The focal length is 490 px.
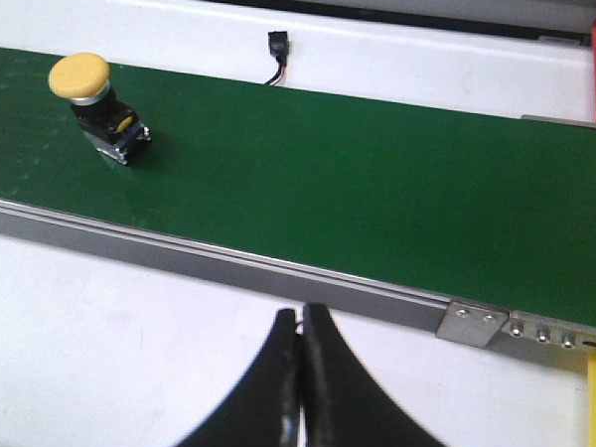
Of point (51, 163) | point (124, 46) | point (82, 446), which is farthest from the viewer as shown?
point (124, 46)

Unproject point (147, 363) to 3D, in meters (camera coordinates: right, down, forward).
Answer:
(-0.110, 0.102, 0.362)

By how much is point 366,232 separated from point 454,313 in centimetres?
7.3

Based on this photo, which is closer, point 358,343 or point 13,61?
point 358,343

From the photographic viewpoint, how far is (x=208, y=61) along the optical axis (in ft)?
1.70

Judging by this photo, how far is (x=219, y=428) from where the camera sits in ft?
0.22

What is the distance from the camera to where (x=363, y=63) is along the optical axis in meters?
0.49

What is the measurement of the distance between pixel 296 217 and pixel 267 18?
311 mm

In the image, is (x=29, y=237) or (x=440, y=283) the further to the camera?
(x=29, y=237)

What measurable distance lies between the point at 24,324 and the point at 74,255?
0.06 m

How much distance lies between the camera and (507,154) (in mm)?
341

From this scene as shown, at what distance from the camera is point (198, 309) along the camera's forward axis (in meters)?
0.38

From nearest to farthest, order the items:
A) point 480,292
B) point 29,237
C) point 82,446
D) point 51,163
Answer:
point 480,292 < point 82,446 < point 51,163 < point 29,237

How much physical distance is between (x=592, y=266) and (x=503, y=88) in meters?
0.22

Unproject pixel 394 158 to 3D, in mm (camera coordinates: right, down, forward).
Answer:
(69, -46, 347)

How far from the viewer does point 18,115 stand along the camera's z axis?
405 mm

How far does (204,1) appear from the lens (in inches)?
22.35

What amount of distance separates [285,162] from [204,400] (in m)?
0.18

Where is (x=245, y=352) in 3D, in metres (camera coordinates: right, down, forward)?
(-0.038, 0.094, 0.360)

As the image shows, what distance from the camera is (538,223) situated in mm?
313

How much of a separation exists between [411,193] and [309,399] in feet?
0.85

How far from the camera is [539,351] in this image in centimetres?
34.0

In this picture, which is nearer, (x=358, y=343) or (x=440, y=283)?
(x=440, y=283)
